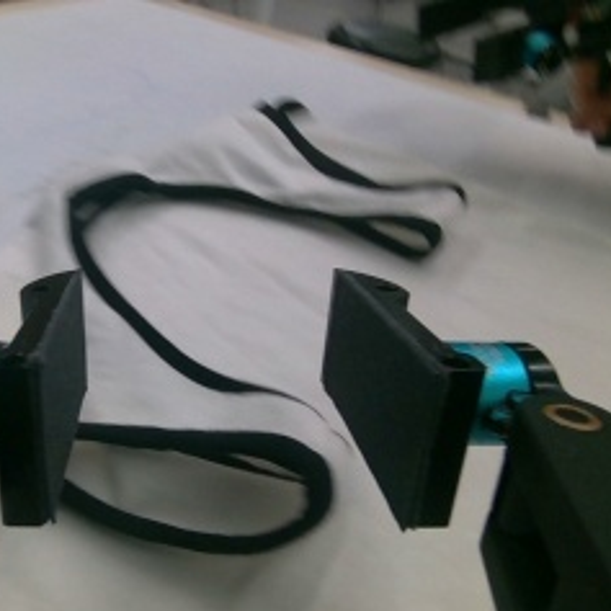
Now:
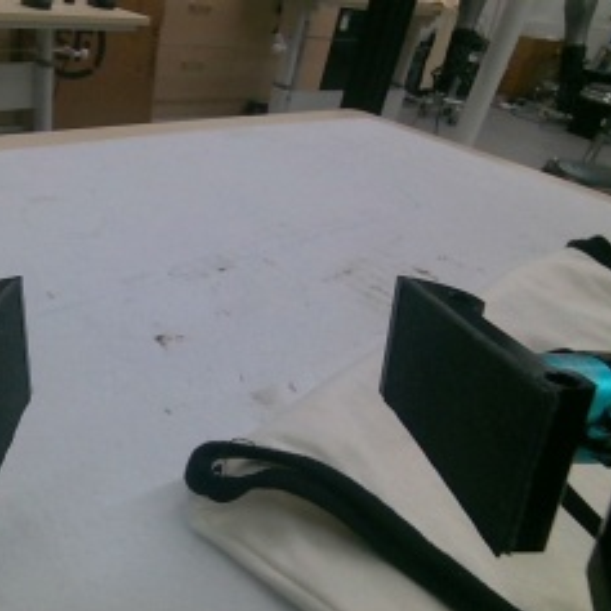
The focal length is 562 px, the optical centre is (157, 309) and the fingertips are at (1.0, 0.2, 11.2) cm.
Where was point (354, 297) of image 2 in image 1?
[51, 208]
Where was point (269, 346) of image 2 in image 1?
out of view
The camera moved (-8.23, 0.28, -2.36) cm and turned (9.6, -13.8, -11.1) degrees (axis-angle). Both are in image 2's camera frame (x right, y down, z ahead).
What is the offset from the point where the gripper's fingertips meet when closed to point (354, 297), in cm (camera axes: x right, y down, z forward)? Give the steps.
Match in image 1: (51, 208)
Lens distortion: small
With the camera's turn undone = (51, 208) rotated by (-9.6, 13.8, 11.1) degrees = (199, 299)
Disparity in x = 199 - 354 = -155 px
Pixels from centre = 199 - 157 = 42 px
Depth = (focal length * move right - pixels from centre * move ahead) / disparity = (562 * (-8.23) - 42 * (-2.36)) / (-155) = (-4625.26 - (-99.12)) / (-155) = -4526.14 / (-155) = 29.2 cm
Right of the camera = (x - centre x) * depth / focal length = (354 - 157) * 29.2 / 562 = 10.2 cm
Down from the camera = (y - centre y) * depth / focal length = (297 - 309) * 29.2 / 562 = -0.6 cm
From the fingertips = (right, down, depth) - fingertips = (10.2, -0.6, 29.2) - (1.0, 0.2, 11.2) = (9.2, -0.8, 18.0) cm
If I closed now, would that point be between the fingertips? no
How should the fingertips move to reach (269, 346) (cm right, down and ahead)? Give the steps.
Match in image 1: out of view, so can't triangulate
Depth by eye: about 25.0 cm
Right of the camera = (x - centre x) * depth / focal length = (269 - 157) * 25.0 / 562 = 5.0 cm
Down from the camera = (y - centre y) * depth / focal length = (346 - 309) * 25.0 / 562 = 1.6 cm
From the fingertips = (right, down, depth) - fingertips = (5.0, 1.6, 25.0) - (1.0, 0.2, 11.2) = (4.0, 1.4, 13.8) cm
If I closed now, would that point be between the fingertips? no
